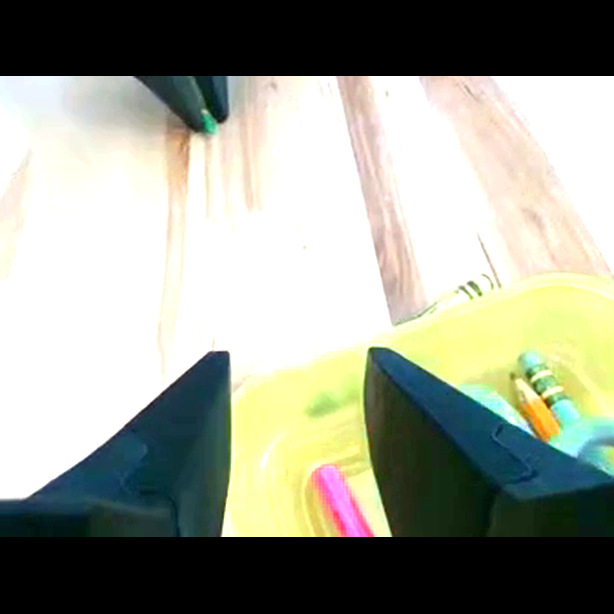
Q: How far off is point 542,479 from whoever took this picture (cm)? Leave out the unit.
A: 6.3
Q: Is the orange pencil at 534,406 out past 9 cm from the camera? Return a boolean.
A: true
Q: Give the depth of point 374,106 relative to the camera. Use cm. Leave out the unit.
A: 32.2
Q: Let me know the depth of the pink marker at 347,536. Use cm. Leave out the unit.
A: 19.0
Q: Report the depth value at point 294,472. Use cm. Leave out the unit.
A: 21.0
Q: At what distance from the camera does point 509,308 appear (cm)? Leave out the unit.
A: 20.6
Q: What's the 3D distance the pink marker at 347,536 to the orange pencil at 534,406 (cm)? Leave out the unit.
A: 7.5
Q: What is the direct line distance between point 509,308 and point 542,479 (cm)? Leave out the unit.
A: 15.0
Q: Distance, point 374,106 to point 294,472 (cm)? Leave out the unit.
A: 20.5
